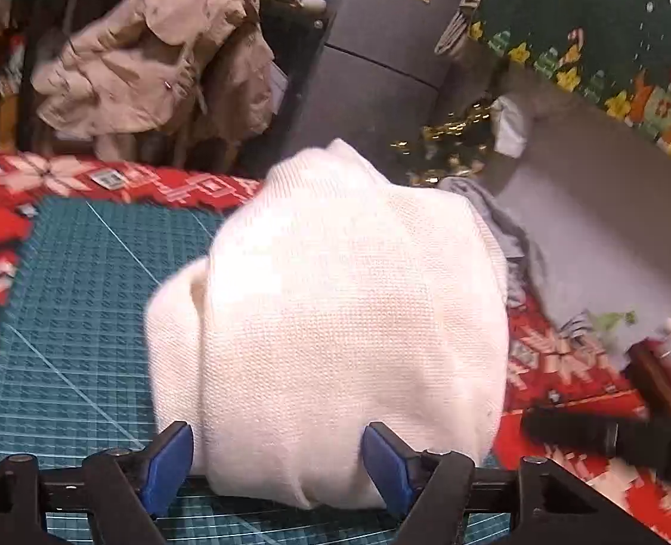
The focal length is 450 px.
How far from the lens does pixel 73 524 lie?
12.7 cm

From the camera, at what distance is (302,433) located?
0.143m

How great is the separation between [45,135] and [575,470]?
1.034m

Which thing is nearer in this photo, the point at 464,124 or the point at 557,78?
the point at 557,78

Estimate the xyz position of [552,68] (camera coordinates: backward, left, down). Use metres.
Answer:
(-1.040, -0.613, -0.580)

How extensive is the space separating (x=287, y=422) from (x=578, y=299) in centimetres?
122.2

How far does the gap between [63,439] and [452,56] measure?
1549 millimetres

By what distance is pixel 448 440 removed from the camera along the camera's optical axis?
0.148 metres

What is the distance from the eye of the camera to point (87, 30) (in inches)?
34.45

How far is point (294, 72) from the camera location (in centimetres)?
147.5

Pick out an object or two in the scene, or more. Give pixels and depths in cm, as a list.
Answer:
- green mat [85, 294]: 24.2 cm
- tan coat [157, 55]: 82.8 cm

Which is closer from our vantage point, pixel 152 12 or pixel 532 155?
pixel 152 12

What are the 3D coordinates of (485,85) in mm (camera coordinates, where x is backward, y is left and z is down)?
(-1398, -535, -660)

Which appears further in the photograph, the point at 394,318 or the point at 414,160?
the point at 414,160

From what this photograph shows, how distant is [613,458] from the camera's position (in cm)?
31.4

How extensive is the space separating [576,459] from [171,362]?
0.319m

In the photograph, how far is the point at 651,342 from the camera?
0.627 meters

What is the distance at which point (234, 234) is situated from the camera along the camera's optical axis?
16.2cm
